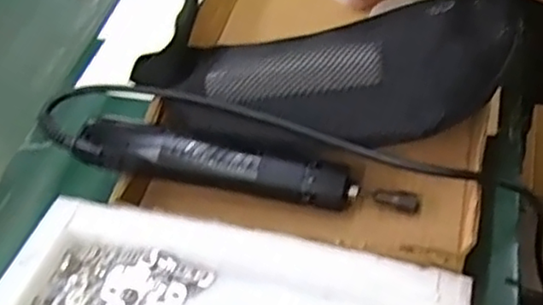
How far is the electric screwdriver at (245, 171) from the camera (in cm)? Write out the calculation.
Edges: (74, 138), (419, 200)
Real size across the line of sight ≈ 25.3 cm
Size in the image = √((419 − 74)² + (200 − 138)²) = 351 px
Focal length ≈ 650 px
Depth = focal length × real size / size in the image = 650 × 25.3 / 351 = 46.9 cm
